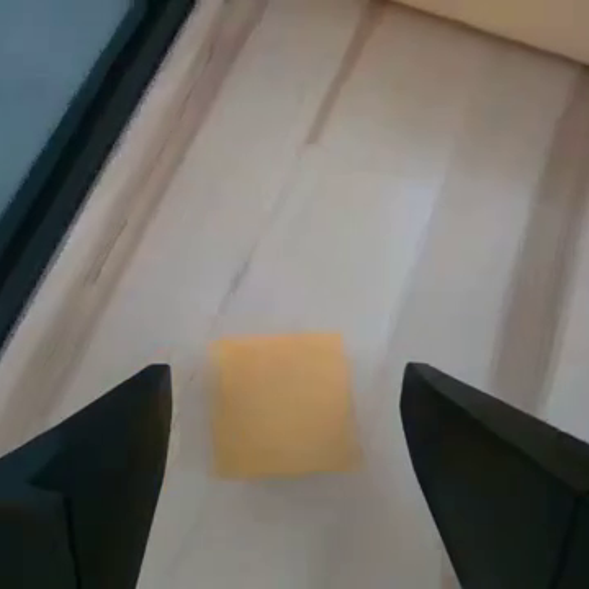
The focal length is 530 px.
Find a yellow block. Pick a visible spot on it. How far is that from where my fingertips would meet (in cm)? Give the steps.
Where the fingertips would meet: at (287, 389), depth ≈ 10.9 cm
Yellow block: at (285, 431), depth ≈ 14.2 cm
Ahead = object depth - fingertip depth = 14.2 - 10.9 = 3.3 cm
Right of the fingertips ≈ 0.3 cm
Down from the fingertips ≈ 1.7 cm
Total distance = √(ahead² + right² + down²) = √(3.3² + 0.3² + 1.7²) = 3.7 cm
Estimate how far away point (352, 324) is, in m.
0.15
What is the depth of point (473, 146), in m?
0.17
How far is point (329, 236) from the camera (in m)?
0.16
